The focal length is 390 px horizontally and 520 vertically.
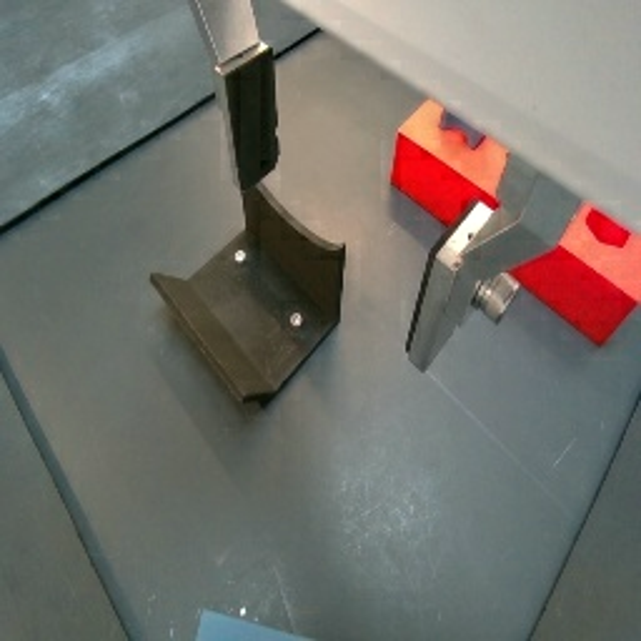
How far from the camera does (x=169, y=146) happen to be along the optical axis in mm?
447

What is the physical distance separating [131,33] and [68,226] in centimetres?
18.2

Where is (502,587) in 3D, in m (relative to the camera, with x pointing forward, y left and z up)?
(0.255, -0.125, -0.132)

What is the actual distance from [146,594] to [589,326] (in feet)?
1.244

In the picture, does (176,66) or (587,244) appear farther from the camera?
(176,66)

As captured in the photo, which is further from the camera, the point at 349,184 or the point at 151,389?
the point at 349,184

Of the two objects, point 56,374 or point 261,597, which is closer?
point 261,597

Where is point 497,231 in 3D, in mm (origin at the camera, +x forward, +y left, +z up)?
(94, -45, 16)

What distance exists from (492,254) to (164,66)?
470mm

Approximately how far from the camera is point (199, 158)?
17.27 inches

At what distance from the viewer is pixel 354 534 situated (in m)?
0.269

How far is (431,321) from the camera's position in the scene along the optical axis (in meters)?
0.116

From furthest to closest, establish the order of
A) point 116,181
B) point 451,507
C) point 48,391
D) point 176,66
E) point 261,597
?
point 176,66
point 116,181
point 48,391
point 451,507
point 261,597

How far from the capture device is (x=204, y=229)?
1.287ft

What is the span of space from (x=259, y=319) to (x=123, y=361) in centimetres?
11.6

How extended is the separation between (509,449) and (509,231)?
0.806 ft

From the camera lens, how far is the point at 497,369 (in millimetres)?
325

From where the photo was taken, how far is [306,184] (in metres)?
0.422

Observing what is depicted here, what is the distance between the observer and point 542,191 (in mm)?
83

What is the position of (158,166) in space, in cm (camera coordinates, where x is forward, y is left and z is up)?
(43.2, 17.1, 12.9)

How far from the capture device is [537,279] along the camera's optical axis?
349 millimetres

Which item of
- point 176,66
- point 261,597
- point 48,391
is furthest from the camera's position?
point 176,66

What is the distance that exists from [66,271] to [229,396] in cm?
19.3
